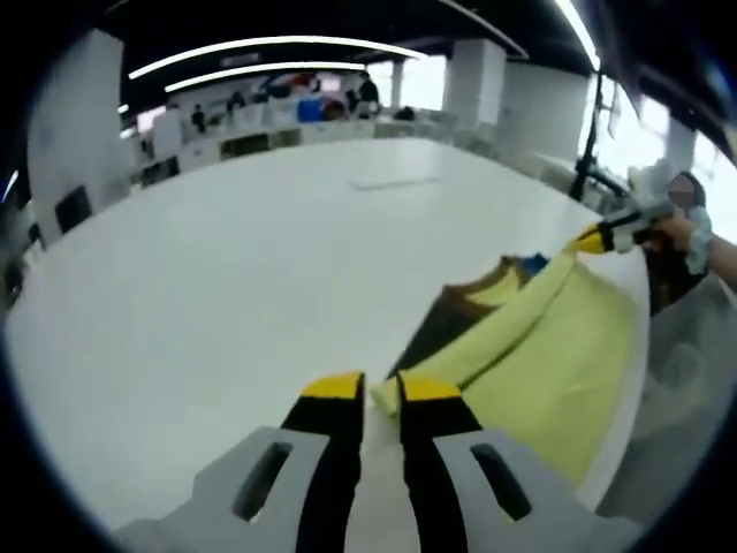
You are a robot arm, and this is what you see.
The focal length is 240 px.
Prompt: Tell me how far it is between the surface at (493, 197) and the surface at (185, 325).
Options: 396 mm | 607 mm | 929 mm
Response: 607 mm

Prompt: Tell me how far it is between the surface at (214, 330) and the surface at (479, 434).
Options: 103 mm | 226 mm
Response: 226 mm

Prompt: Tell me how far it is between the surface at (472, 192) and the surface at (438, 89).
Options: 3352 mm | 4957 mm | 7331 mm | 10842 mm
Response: 4957 mm

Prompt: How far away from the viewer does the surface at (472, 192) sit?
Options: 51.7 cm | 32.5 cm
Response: 51.7 cm

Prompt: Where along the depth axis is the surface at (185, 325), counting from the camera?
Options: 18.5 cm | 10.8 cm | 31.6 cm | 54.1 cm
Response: 18.5 cm

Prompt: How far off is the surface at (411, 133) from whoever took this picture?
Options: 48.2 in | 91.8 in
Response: 91.8 in

